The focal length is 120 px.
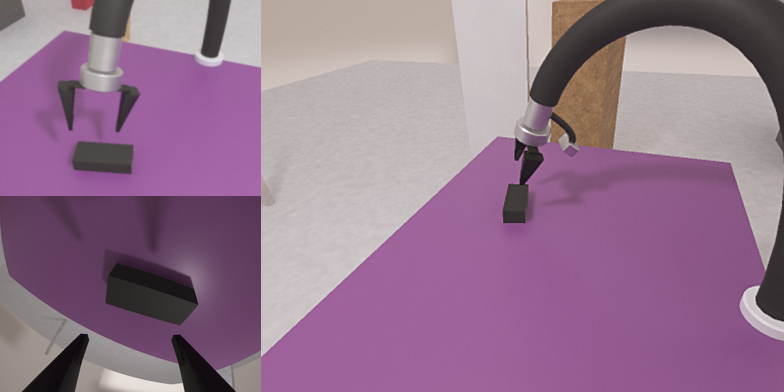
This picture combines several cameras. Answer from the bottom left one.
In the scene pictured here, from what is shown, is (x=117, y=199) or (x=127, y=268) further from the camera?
(x=127, y=268)

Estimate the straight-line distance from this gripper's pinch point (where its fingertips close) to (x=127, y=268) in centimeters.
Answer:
8.9

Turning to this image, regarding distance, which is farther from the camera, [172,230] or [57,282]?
[57,282]

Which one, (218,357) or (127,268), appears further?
(218,357)

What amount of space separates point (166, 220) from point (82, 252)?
0.392 ft

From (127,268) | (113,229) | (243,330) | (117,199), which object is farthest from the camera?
(243,330)

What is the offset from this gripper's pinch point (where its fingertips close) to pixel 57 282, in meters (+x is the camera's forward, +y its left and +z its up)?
(0.107, 0.147, 0.064)

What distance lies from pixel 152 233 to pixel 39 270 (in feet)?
0.762

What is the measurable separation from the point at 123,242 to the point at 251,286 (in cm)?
21.0

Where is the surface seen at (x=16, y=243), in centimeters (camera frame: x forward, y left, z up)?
(16.2, 25.5, 11.2)

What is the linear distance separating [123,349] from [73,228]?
7.078 feet

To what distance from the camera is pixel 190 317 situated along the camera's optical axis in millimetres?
195

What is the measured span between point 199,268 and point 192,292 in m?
0.034

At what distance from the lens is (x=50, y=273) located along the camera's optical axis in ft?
0.646

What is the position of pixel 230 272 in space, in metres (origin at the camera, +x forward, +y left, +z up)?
(0.123, -0.138, 0.030)

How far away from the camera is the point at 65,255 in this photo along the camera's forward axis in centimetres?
16.5

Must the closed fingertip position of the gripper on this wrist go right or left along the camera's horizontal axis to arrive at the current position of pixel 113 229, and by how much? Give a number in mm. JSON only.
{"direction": "left", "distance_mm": 20}

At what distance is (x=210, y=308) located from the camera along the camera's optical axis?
17.2 cm

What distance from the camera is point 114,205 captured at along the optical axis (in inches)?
4.19

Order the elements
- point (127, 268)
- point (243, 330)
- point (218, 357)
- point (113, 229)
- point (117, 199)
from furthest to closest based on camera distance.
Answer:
point (218, 357) → point (243, 330) → point (127, 268) → point (113, 229) → point (117, 199)

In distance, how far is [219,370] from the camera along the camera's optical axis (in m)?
1.278

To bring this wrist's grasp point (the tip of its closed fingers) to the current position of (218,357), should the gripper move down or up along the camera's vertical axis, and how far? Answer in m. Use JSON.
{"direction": "down", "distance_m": 0.179}

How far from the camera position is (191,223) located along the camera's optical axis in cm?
10.2

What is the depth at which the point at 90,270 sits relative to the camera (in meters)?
0.174

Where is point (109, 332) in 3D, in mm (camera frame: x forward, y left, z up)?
(293, 54, -100)

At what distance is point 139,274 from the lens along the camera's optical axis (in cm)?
14.8

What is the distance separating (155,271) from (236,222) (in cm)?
12.6
